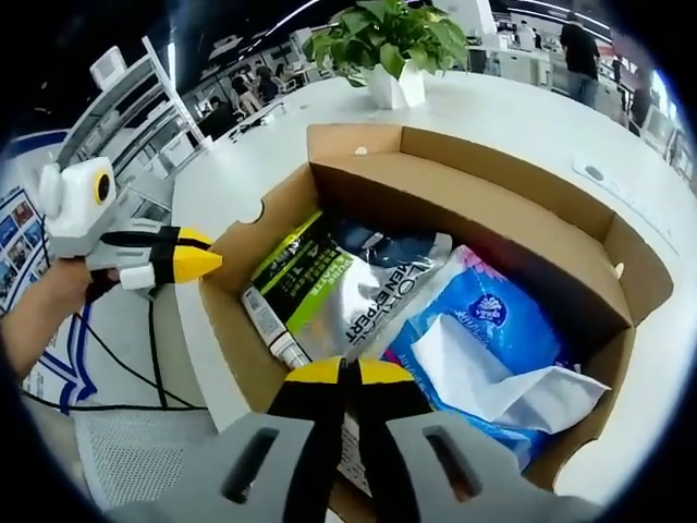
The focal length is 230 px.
the surface at (331, 348) range from camera (millimetres):
139
the surface at (398, 78) camera depth (millimetres):
327
the surface at (233, 124) depth value (millimetres):
1985
the surface at (181, 186) distance from lens (millimetres):
782
the surface at (278, 217) camera range (millimetres):
218
